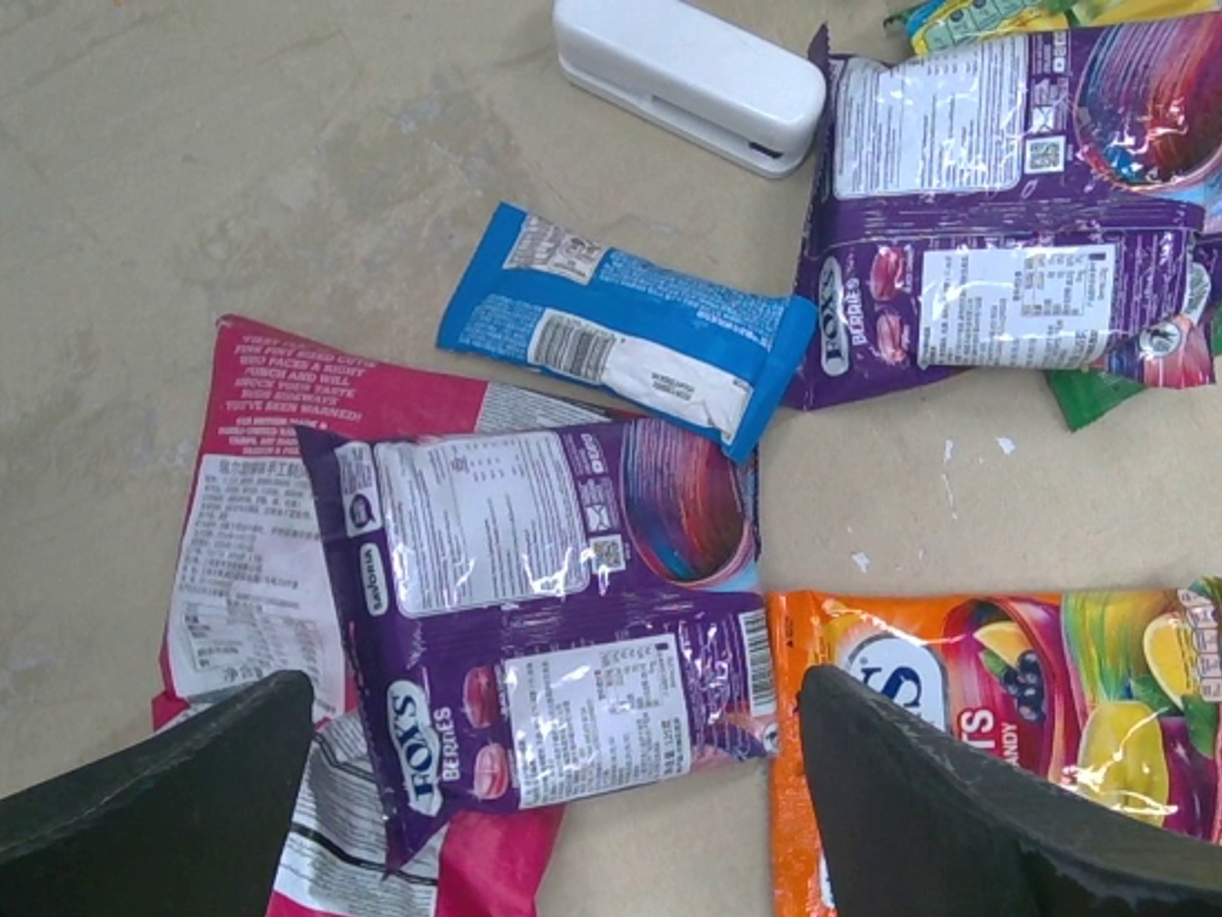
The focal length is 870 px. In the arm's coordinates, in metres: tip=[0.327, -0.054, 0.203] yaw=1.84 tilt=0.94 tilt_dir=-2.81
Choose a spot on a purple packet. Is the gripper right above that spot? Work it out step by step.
Purple packet: pixel (548, 595)
Going straight down, the gripper lands at: (605, 661)
Gap right in the image ≈ -0.018 m
Gap up in the image ≈ 0.022 m
Image right, in the arm's axes = (cos(yaw), sin(yaw)) = (cos(1.84), sin(1.84)) = (-0.266, 0.964)
Image up, in the arm's axes = (-sin(yaw), cos(yaw)) = (-0.964, -0.266)
Move = gap right × image right + gap up × image up = -0.018 × (-0.266, 0.964) + 0.022 × (-0.964, -0.266) = (-0.016, -0.023) m
Goal = tip + move = (0.327, -0.054) + (-0.016, -0.023) = (0.311, -0.077) m
Distance to move = √((-0.016)² + (-0.023)²) = 0.028 m
Lined up (within 0.02 m)? 0.028 ≥ 0.02, so no
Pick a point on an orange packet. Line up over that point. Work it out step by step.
Orange packet: pixel (1120, 695)
Going straight down, the gripper lands at: (605, 661)
Gap right in the image ≈ 0.177 m
Gap up in the image ≈ -0.013 m
Image right, in the arm's axes = (cos(yaw), sin(yaw)) = (cos(1.84), sin(1.84)) = (-0.266, 0.964)
Image up, in the arm's axes = (-sin(yaw), cos(yaw)) = (-0.964, -0.266)
Move = gap right × image right + gap up × image up = 0.177 × (-0.266, 0.964) + (-0.013) × (-0.964, -0.266) = (-0.035, 0.174) m
Goal = tip + move = (0.327, -0.054) + (-0.035, 0.174) = (0.292, 0.120) m
Distance to move = √((-0.035)² + 0.174²) = 0.177 m
Lined up to begin with (within 0.02 m)? 0.177 ≥ 0.02, so no
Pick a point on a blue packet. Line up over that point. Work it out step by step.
Blue packet: pixel (577, 310)
Going straight down, the gripper lands at: (605, 661)
Gap right in the image ≈ -0.012 m
Gap up in the image ≈ 0.126 m
Image right, in the arm's axes = (cos(yaw), sin(yaw)) = (cos(1.84), sin(1.84)) = (-0.266, 0.964)
Image up, in the arm's axes = (-sin(yaw), cos(yaw)) = (-0.964, -0.266)
Move = gap right × image right + gap up × image up = -0.012 × (-0.266, 0.964) + 0.126 × (-0.964, -0.266) = (-0.118, -0.045) m
Goal = tip + move = (0.327, -0.054) + (-0.118, -0.045) = (0.209, -0.099) m
Distance to move = √((-0.118)² + (-0.045)²) = 0.126 m
Lined up to begin with (within 0.02 m)? 0.126 ≥ 0.02, so no
